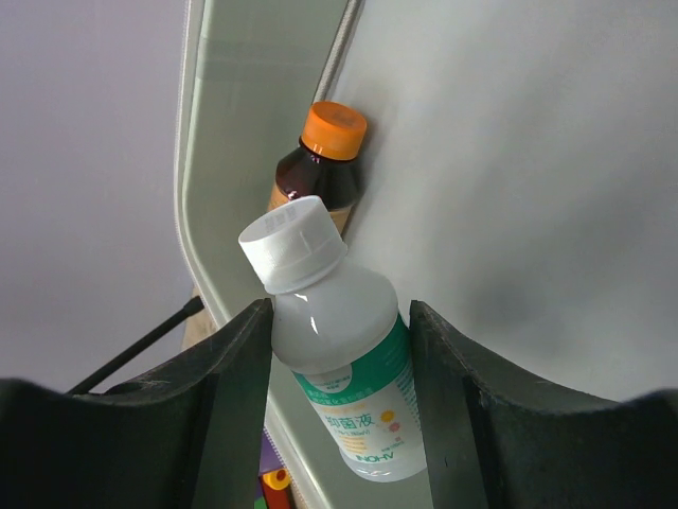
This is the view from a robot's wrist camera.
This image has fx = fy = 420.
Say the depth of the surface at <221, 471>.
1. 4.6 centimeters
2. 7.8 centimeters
2.
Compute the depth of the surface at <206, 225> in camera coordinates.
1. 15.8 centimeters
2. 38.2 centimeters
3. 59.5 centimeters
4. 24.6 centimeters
4.
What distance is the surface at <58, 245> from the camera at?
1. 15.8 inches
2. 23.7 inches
1.
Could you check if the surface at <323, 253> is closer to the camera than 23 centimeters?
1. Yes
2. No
1.
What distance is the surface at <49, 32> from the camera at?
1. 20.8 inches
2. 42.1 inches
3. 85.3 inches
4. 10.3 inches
4.
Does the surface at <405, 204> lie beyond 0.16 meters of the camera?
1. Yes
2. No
1.
